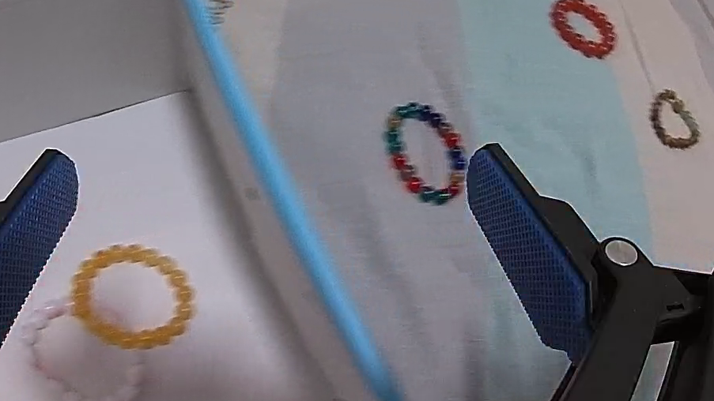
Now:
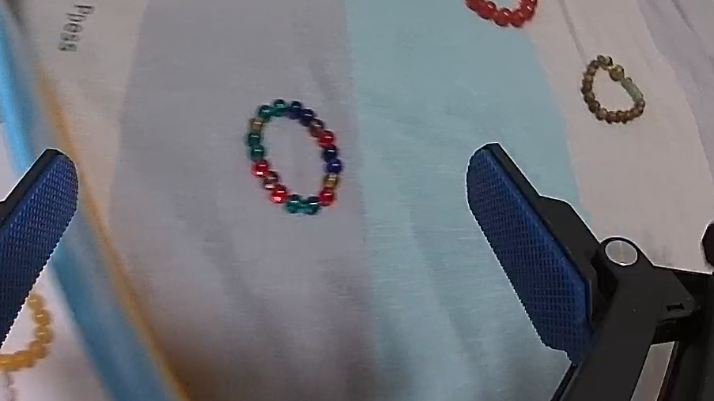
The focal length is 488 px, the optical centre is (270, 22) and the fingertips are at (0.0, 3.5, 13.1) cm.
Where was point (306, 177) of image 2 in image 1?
[436, 172]
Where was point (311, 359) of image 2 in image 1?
[441, 334]
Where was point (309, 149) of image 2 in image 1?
[438, 148]
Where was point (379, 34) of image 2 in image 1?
[490, 53]
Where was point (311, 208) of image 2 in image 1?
[441, 199]
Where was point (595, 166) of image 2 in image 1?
[661, 183]
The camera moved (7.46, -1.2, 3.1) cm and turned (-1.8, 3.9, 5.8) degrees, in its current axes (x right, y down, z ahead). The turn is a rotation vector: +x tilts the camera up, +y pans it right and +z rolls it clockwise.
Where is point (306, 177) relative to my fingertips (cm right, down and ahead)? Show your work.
In image 1: (436, 172)
Lens distortion: too large to triangulate
Depth by eye: about 26.8 cm
Right of the camera: about 2.0 cm
Down from the camera: about 8.8 cm
From the fingertips = (right, down, depth) - fingertips = (2.0, 8.8, 26.8) - (0.0, 3.5, 13.1) = (2.0, 5.3, 13.7) cm
Between the fingers? no
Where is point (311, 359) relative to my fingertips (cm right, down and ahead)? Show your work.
In image 1: (441, 334)
Lens distortion: too large to triangulate
Depth by eye: about 20.2 cm
Right of the camera: about 2.1 cm
Down from the camera: about 17.0 cm
From the fingertips = (right, down, depth) - fingertips = (2.1, 17.0, 20.2) - (0.0, 3.5, 13.1) = (2.1, 13.5, 7.1) cm
Between the fingers? no
